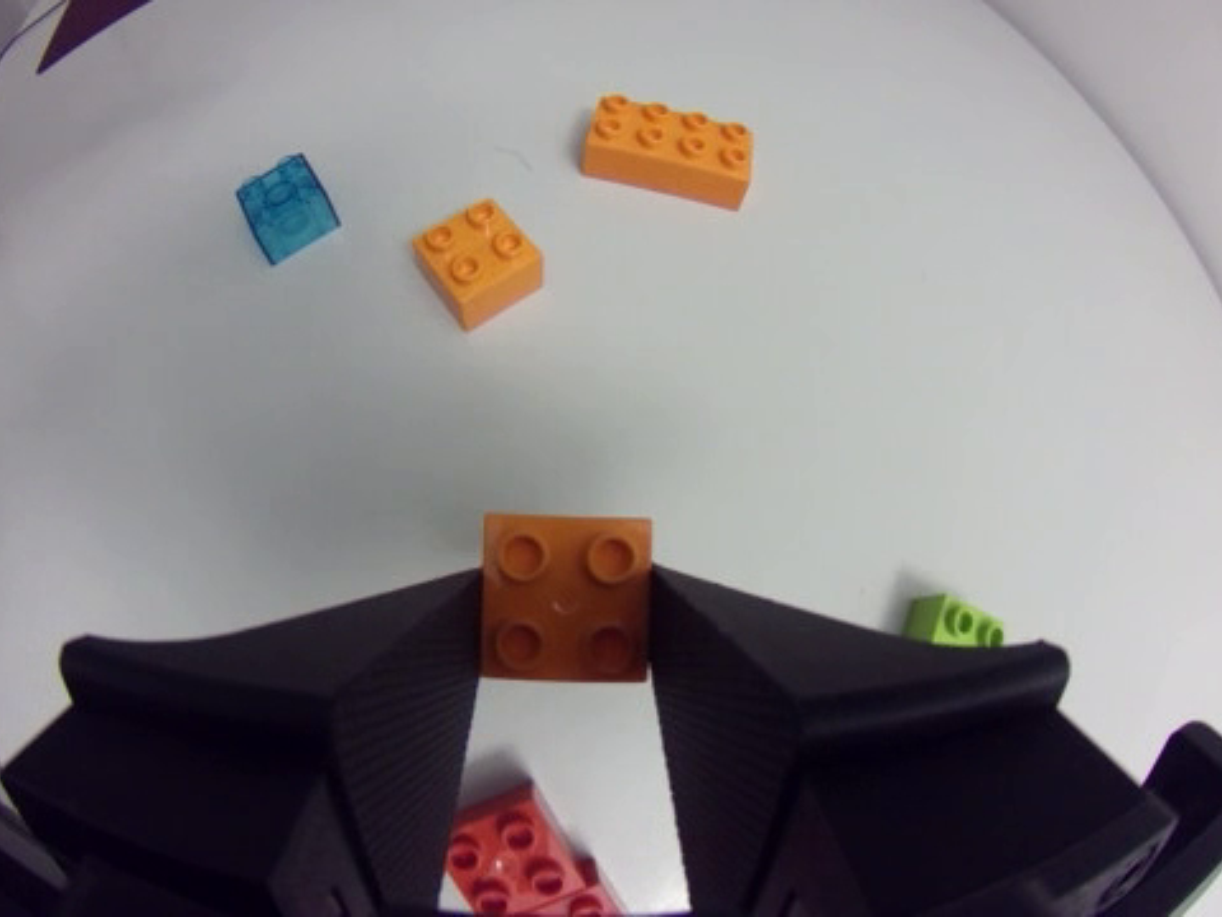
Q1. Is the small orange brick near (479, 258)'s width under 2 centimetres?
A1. No

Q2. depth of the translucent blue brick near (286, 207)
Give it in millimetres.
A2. 182

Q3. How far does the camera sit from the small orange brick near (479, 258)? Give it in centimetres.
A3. 17.2

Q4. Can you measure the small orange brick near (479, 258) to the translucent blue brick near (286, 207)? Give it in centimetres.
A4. 8.1

